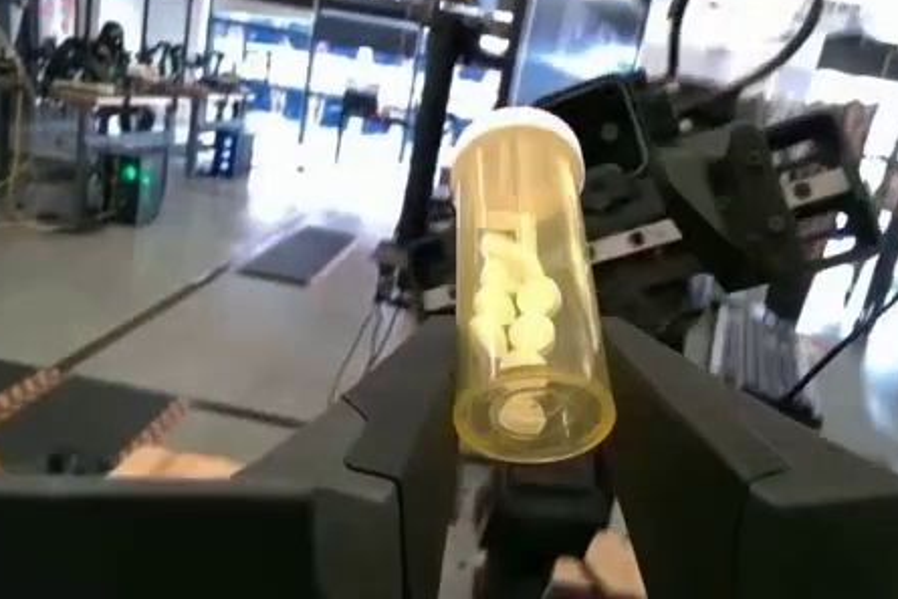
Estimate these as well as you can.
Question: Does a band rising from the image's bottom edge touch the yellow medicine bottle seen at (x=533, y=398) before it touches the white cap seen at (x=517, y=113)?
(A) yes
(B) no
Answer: (A)

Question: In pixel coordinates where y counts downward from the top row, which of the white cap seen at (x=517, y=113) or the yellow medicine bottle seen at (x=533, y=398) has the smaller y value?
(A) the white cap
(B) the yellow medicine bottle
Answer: (A)

